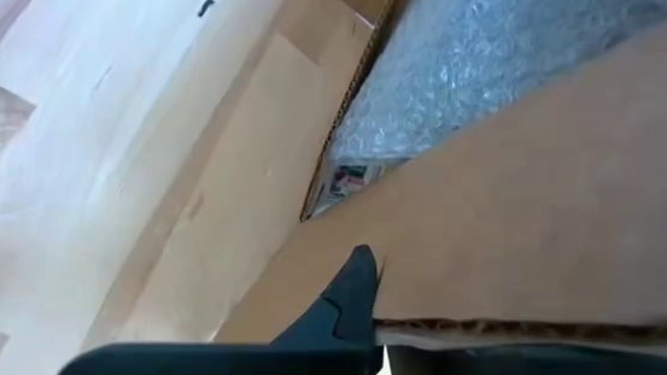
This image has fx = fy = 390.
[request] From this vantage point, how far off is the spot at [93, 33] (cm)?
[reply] 19.7 centimetres.
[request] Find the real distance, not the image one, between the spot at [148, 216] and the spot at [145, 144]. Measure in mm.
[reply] 39 millimetres.
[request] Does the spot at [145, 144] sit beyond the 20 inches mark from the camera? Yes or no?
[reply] No.
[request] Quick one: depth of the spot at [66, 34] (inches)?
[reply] 7.5 inches.
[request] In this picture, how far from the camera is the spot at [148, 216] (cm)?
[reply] 20.6 centimetres.
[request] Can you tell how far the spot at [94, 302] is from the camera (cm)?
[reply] 18.7 centimetres.
